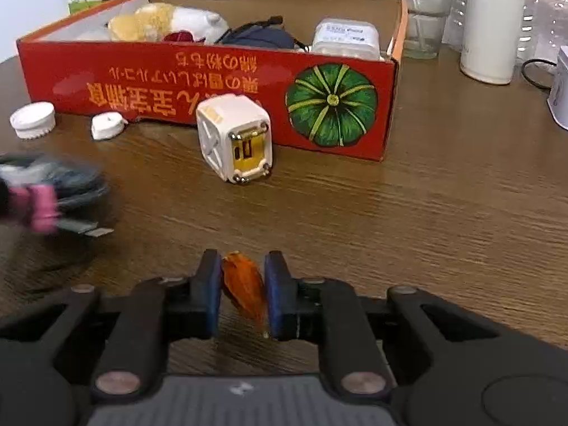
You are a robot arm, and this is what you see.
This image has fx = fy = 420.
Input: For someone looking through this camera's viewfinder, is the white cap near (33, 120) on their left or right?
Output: Left.
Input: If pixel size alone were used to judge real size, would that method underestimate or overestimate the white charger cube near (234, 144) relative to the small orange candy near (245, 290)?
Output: Underestimate.
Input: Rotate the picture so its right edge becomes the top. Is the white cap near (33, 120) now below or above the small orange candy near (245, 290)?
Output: Below.
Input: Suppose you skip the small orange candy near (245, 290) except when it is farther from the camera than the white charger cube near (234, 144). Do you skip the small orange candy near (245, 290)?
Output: Yes.
